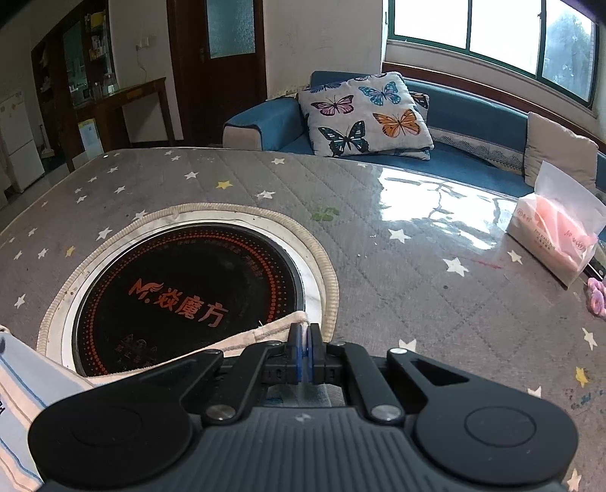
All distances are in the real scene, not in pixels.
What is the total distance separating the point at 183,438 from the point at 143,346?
0.196 meters

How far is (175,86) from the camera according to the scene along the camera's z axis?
1824mm

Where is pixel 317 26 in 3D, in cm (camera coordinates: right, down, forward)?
(9.0, -150.3, 130.4)

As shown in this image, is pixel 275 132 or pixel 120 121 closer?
pixel 275 132

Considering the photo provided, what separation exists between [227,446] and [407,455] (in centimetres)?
3.6

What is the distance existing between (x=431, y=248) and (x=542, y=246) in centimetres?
15.6

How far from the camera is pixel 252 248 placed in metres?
0.290

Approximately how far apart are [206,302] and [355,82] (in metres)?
1.474

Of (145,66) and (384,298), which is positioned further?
(145,66)

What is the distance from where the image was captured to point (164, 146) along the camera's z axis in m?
2.248

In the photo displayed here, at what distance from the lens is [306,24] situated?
130.5 cm

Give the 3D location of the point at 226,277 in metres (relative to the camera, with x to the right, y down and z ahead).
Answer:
(-0.074, 0.015, 0.261)

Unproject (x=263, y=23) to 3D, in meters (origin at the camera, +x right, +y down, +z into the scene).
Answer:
(-0.271, -1.605, 1.350)

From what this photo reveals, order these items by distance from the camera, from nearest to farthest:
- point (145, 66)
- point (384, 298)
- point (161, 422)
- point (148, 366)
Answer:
point (161, 422) < point (148, 366) < point (384, 298) < point (145, 66)

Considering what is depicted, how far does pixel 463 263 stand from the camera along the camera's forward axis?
0.262m

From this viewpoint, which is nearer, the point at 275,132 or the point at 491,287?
the point at 491,287

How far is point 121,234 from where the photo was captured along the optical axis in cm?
31.1

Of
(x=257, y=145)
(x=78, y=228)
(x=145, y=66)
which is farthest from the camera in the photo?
(x=145, y=66)

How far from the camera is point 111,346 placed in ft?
0.653

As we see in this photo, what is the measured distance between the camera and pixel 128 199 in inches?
14.89

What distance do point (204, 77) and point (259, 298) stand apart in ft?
7.995

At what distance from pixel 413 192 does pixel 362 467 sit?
384 millimetres

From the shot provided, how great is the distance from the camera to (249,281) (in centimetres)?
25.8
